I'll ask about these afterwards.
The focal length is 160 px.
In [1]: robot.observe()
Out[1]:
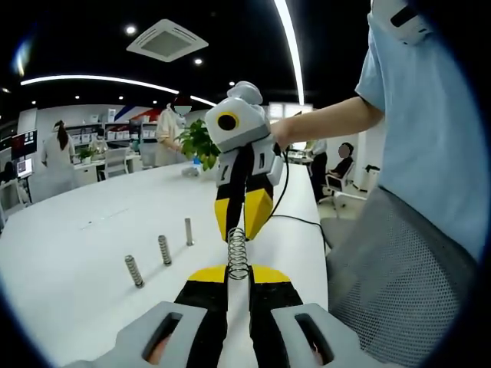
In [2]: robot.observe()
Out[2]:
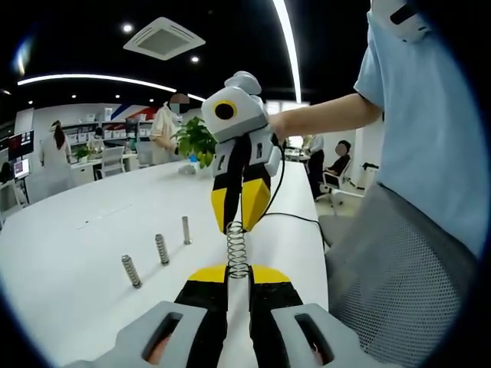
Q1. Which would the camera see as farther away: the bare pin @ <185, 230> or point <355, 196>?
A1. Point <355, 196>.

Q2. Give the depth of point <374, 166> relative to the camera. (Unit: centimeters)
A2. ~292.0 cm.

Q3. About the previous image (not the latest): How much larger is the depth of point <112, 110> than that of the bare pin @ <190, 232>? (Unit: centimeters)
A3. ~341.3 cm.

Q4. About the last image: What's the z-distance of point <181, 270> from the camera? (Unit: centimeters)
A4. ~22.9 cm.

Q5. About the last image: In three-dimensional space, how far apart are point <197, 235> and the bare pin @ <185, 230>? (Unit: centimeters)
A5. ~5.0 cm.

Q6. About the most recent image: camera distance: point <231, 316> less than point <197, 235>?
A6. Yes.

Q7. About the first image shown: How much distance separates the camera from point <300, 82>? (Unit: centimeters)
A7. ~293.8 cm.

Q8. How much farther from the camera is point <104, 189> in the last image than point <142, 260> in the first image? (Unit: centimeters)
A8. 34.3 cm.

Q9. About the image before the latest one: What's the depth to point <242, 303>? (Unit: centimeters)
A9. ~18.2 cm.

